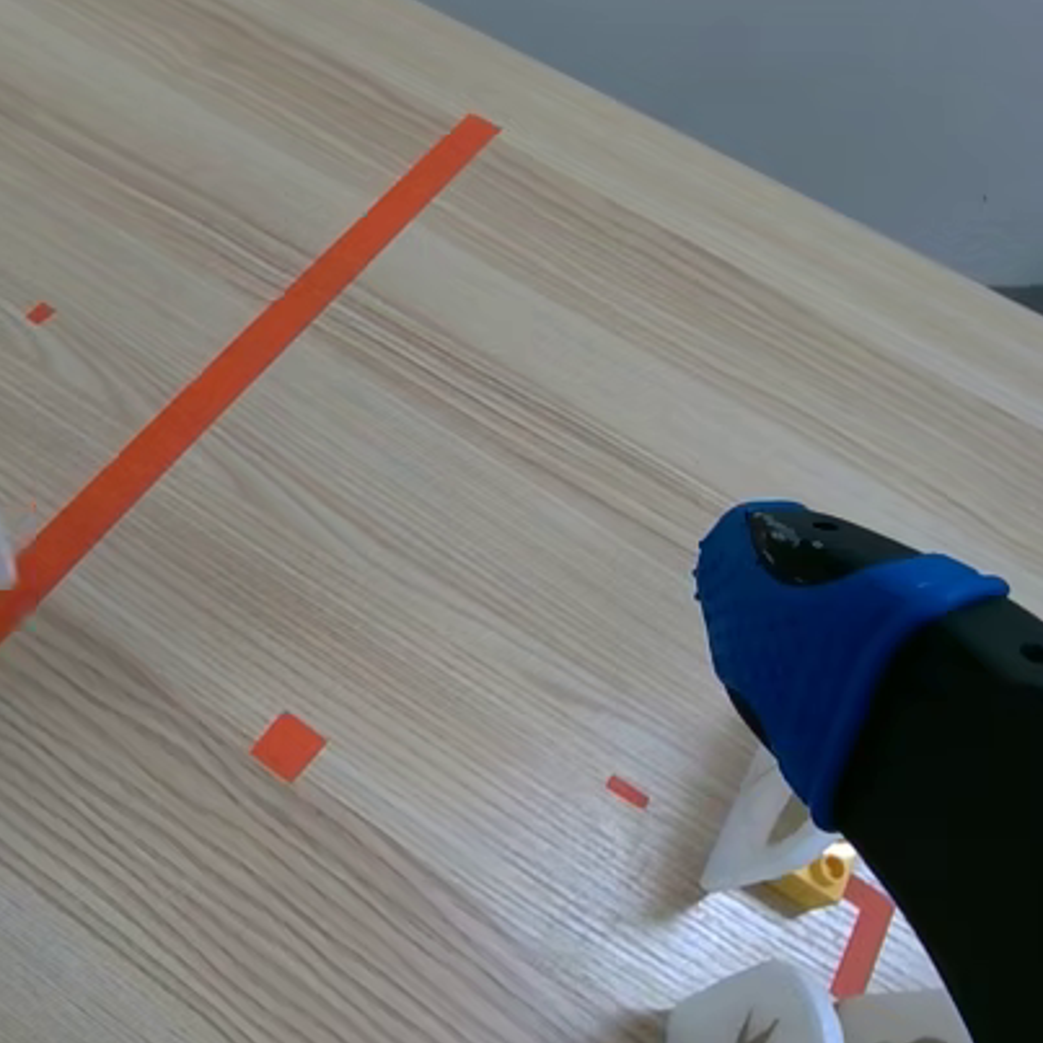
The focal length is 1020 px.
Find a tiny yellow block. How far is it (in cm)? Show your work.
Pixel: (819, 894)
Opposite edges: (788, 899), (851, 867)
Apparent span = sqrt((851 - 788)^2 + (899 - 867)^2) = 71 px
Physical span: about 2.4 cm
Depth = focal length * physical span / apparent span = 1020 * 2.4 / 71 = 34.5 cm
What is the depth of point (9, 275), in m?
0.442
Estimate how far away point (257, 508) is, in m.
0.398
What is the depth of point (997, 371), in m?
0.479
